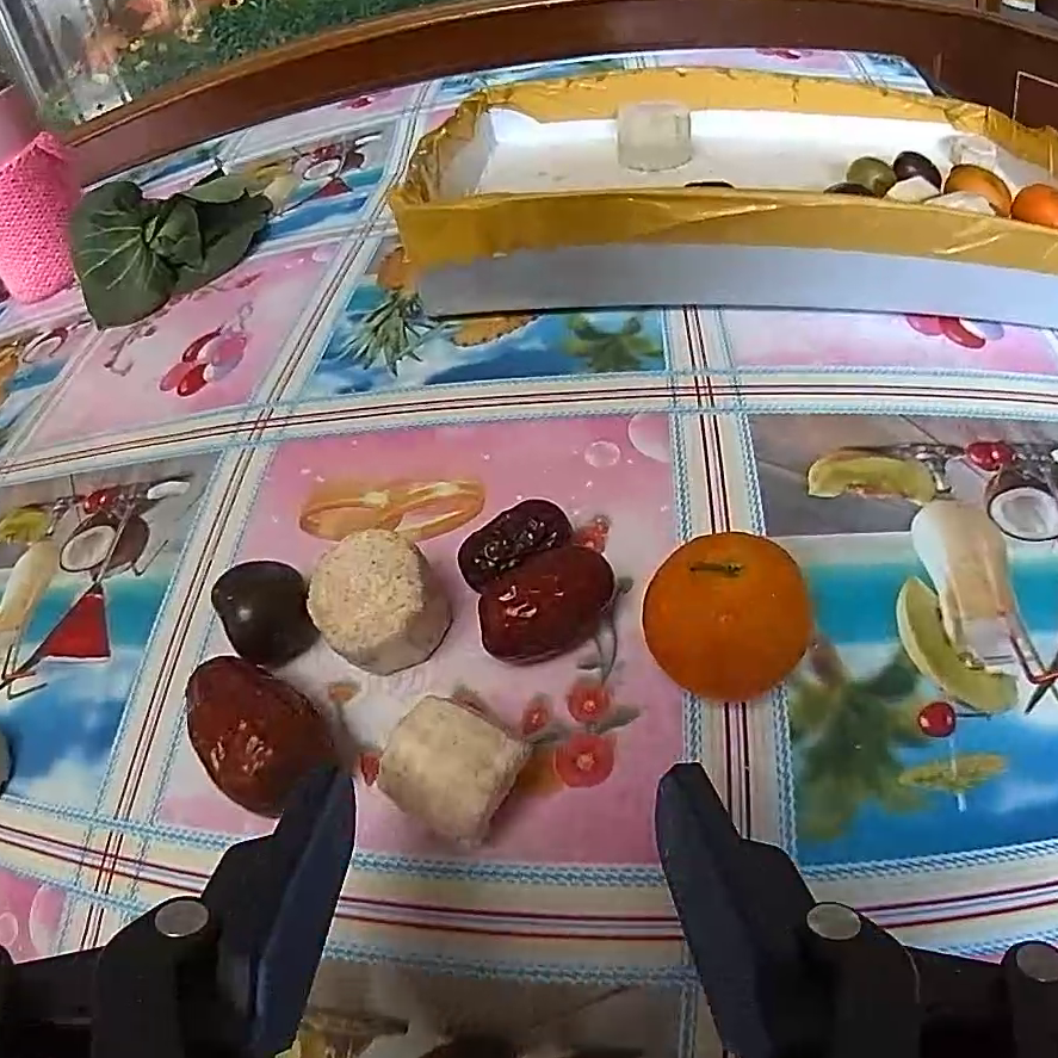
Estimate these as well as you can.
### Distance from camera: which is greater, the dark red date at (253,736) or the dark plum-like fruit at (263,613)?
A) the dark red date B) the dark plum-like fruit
B

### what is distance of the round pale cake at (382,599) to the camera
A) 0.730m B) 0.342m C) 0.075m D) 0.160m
D

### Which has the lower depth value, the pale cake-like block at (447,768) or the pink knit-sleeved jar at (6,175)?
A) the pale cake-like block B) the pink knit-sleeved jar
A

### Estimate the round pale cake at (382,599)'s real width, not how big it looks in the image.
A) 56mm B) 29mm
B

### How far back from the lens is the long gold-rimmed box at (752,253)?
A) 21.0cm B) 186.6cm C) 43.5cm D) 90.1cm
A

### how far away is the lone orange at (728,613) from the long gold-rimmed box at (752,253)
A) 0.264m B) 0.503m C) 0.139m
C

